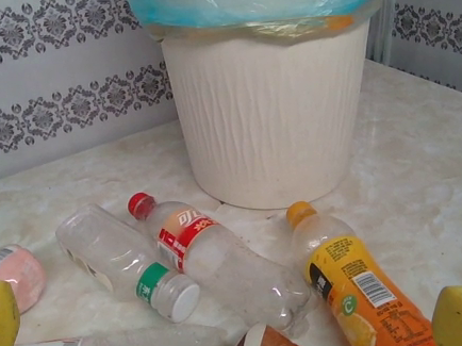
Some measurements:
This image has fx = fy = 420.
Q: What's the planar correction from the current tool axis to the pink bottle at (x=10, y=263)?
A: In the gripper frame, pointing the fingers straight at the pink bottle at (x=10, y=263) calls for a shift of 20 cm to the left and 19 cm down.
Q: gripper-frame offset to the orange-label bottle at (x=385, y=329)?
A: The move is 12 cm to the right, 17 cm down and 14 cm forward.
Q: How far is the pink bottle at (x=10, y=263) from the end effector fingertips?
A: About 37 cm straight-line.
